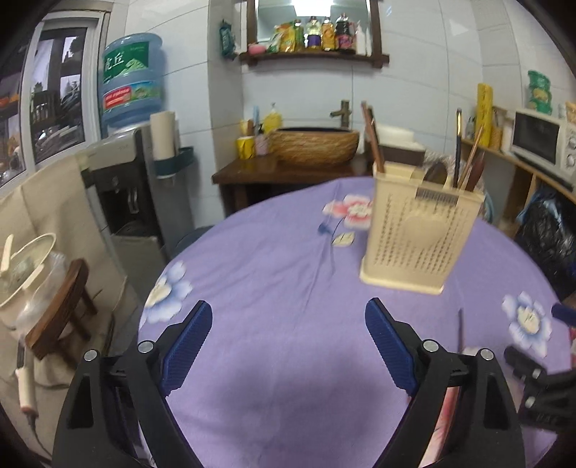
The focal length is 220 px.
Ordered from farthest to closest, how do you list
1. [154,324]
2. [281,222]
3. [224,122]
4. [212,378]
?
[224,122]
[281,222]
[154,324]
[212,378]

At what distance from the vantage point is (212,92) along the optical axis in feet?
2.294

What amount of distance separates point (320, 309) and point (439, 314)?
0.540 ft

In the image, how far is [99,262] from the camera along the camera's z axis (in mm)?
699

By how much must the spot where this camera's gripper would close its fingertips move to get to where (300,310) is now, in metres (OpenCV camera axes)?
(0.015, 0.050, 0.129)

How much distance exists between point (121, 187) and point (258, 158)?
0.630 meters

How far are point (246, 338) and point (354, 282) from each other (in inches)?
6.43

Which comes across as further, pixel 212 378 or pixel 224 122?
pixel 224 122

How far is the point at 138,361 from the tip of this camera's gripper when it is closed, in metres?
0.092

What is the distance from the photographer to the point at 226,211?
0.961 meters

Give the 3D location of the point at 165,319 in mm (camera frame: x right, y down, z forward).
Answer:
(-161, 101, 243)

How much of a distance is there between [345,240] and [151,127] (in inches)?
27.28

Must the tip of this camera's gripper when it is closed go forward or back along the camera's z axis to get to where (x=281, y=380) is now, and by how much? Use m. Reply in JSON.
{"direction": "forward", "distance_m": 0.054}

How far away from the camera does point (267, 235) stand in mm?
400

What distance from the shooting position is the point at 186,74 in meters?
0.625

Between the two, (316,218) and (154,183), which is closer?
(316,218)

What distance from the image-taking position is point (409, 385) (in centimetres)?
5.7

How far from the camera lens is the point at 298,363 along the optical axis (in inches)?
7.91

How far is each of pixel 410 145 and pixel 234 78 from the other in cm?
87.0

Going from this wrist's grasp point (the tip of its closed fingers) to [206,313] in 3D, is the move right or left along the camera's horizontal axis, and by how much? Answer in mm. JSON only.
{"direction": "left", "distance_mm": 41}

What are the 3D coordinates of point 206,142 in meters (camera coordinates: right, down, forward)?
(-0.332, -0.402, 0.788)

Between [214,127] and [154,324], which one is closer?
[154,324]

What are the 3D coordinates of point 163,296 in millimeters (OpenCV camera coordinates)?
(-180, 78, 274)

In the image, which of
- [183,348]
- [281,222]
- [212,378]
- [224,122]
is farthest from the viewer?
[224,122]

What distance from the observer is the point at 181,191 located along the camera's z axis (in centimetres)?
86.3

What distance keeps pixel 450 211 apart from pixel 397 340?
0.652ft

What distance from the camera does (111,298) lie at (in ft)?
2.479
